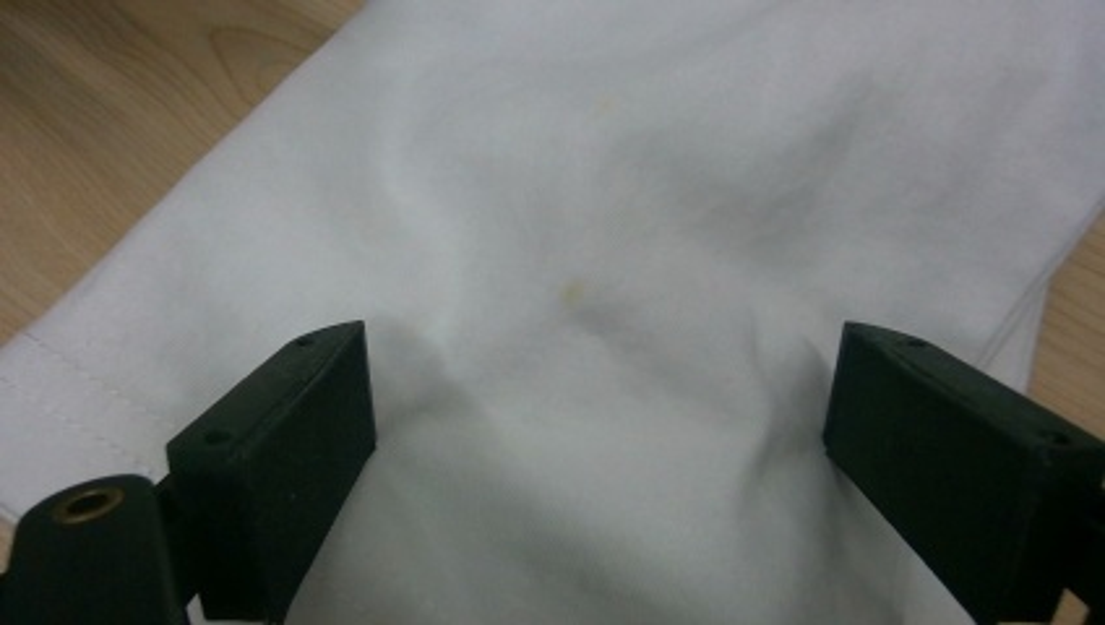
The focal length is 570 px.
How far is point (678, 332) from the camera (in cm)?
12.1
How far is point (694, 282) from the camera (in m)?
0.125
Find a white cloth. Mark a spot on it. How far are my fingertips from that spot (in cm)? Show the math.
Where the fingertips would meet: pixel (596, 344), depth ~ 11.2 cm
White cloth: pixel (603, 191), depth ~ 13.4 cm
Forward = object depth - fingertip depth = 13.4 - 11.2 = 2.2 cm
Right of the fingertips ~ 0.3 cm
Down from the fingertips ~ -3.5 cm
Distance = sqrt(forward**2 + right**2 + down**2) = sqrt(2.2**2 + 0.3**2 + (-3.5)**2) = 4.1 cm
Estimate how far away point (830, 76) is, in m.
0.149
